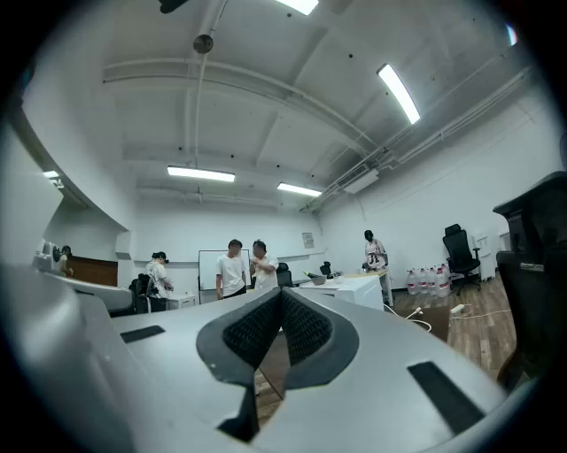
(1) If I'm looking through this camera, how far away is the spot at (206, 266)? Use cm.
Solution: 274 centimetres
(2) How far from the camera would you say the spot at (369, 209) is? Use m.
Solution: 3.44 metres
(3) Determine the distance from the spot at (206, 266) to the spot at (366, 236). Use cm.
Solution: 369 centimetres
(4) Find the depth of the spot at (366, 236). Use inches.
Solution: 108 inches
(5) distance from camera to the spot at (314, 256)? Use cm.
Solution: 464 centimetres
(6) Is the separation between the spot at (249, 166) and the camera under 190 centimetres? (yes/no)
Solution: No
